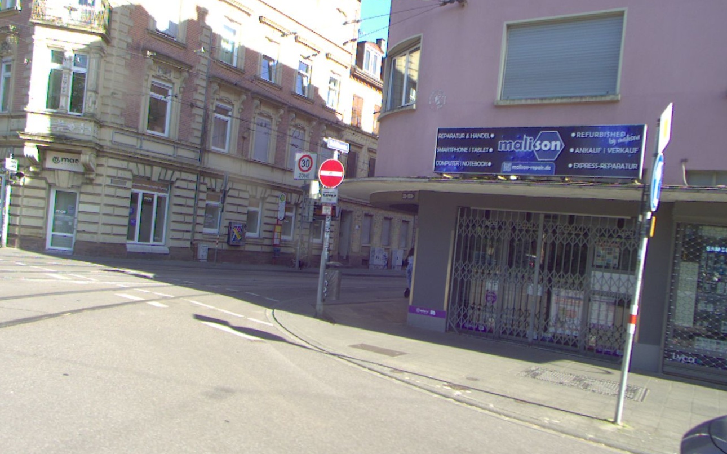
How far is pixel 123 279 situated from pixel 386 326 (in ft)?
23.8

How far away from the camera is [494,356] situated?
9.38m

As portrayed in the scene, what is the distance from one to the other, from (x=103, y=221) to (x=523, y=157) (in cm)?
1703

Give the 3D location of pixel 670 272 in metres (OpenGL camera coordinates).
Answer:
(5.11, -0.73, -9.18)

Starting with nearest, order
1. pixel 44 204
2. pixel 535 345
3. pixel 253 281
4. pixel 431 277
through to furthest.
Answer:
pixel 535 345 → pixel 431 277 → pixel 253 281 → pixel 44 204

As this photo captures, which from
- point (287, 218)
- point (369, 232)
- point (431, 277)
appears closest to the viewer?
point (431, 277)

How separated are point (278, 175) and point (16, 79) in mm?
11863

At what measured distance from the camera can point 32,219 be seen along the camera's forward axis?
20467 millimetres

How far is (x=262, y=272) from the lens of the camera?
2303 centimetres

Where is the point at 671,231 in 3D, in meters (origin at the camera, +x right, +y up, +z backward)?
(5.18, -0.08, -9.32)

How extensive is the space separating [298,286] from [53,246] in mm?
9953

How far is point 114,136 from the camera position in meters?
21.1

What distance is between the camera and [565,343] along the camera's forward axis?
10.3 meters

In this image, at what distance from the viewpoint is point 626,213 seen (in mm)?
9703

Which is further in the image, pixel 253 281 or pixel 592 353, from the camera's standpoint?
pixel 253 281

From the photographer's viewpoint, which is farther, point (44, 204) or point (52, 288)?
point (44, 204)

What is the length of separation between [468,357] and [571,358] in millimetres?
2231

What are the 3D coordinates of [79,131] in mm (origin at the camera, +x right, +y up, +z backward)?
(-10060, 3249, -19953)

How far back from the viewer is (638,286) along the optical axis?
973cm

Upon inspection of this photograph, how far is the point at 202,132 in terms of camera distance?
2453cm

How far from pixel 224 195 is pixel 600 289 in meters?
16.9

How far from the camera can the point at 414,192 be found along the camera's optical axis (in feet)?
39.3

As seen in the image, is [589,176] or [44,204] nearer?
[589,176]
